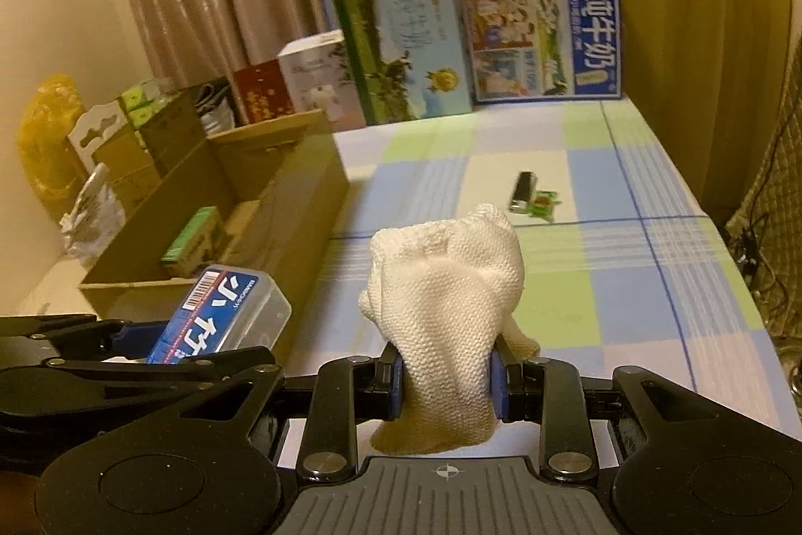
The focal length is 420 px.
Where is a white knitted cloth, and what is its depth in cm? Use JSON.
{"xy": [442, 289], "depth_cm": 13.1}
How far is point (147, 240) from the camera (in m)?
0.431
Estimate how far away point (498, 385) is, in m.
0.106
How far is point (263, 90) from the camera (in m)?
0.742
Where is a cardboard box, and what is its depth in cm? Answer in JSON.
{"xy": [275, 178], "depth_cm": 39.1}
